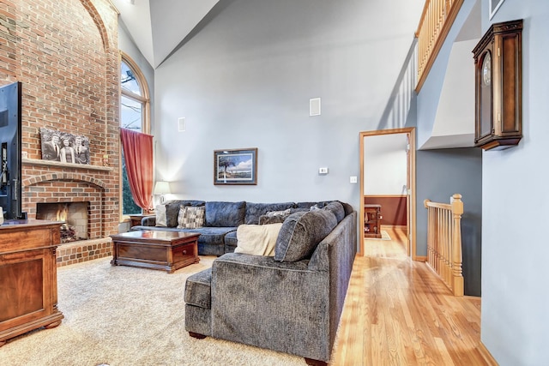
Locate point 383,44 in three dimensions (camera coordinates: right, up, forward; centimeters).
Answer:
(168, 215, 427)

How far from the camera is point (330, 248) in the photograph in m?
1.59

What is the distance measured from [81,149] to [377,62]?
4738mm

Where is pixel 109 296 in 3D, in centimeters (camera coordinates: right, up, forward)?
(-159, -109, 265)

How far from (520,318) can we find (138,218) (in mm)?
5178

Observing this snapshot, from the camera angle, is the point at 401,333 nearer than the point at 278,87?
Yes

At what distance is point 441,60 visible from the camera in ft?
8.96

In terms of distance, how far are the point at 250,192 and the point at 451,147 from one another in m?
3.23

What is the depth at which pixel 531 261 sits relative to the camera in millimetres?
1241

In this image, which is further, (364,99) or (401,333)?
(364,99)

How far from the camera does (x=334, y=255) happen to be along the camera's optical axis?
1.70m

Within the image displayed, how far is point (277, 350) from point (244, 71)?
4.69 meters

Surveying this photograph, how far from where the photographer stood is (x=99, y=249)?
4.21m

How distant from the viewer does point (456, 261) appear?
2.81 m

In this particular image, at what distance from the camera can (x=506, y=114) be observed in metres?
1.36

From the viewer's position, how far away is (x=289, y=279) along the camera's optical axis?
163 centimetres

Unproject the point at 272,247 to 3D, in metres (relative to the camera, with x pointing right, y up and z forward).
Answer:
(-0.02, -0.45, 1.93)

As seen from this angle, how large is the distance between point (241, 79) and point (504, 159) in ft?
14.8

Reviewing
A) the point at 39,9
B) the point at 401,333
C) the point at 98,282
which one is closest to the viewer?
the point at 401,333

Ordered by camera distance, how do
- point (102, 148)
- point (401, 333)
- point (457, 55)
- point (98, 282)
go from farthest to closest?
point (102, 148) > point (98, 282) > point (457, 55) > point (401, 333)

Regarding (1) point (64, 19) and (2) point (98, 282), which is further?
(1) point (64, 19)

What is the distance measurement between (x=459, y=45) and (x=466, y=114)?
2.59ft

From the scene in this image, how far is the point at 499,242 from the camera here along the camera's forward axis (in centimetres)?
154
